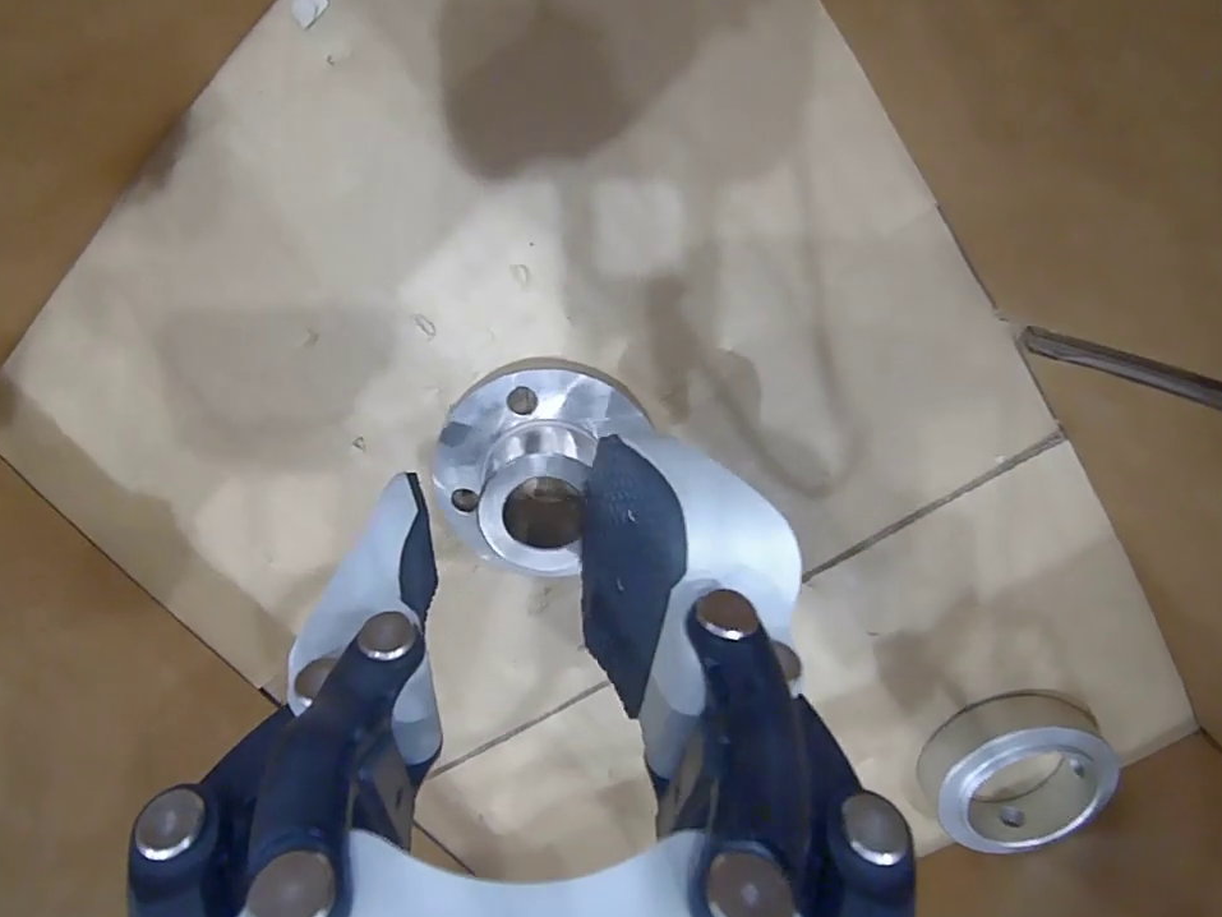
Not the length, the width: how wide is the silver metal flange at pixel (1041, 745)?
Somewhere near 50mm.

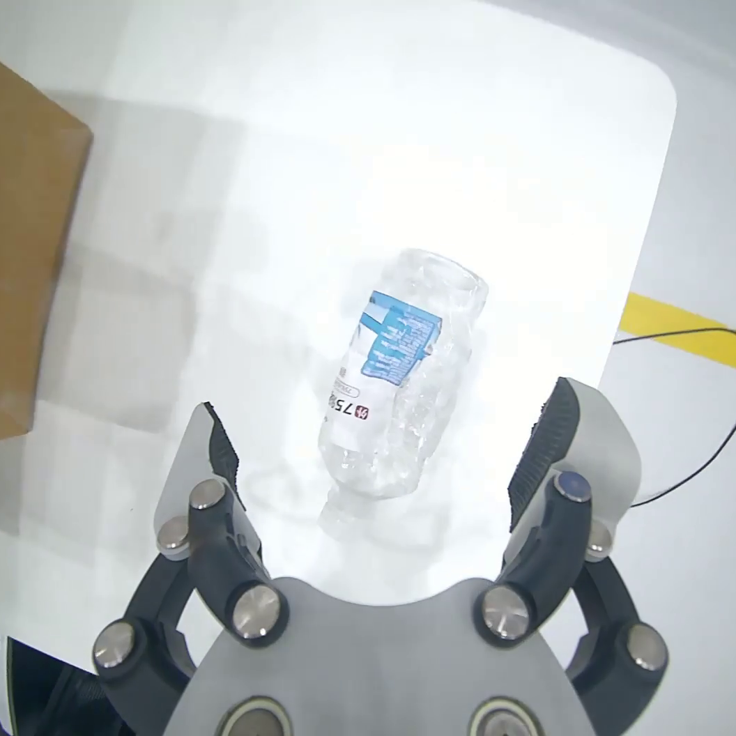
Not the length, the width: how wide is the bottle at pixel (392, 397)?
Somewhere near 74mm.

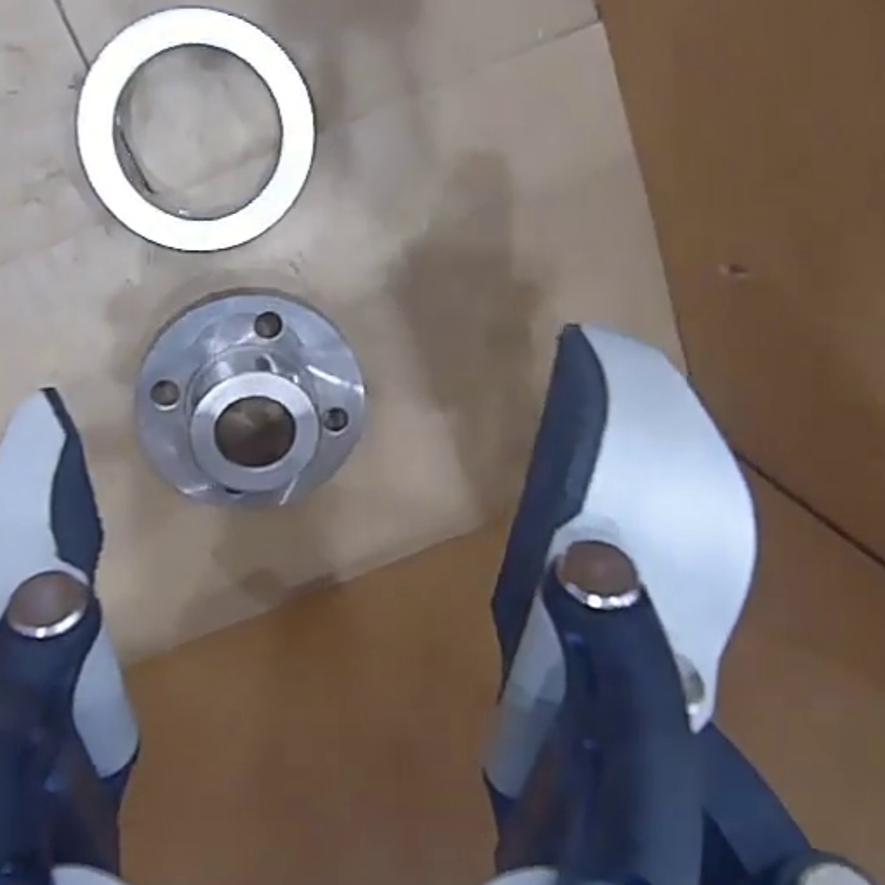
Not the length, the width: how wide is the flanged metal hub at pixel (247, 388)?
Somewhere near 55mm.

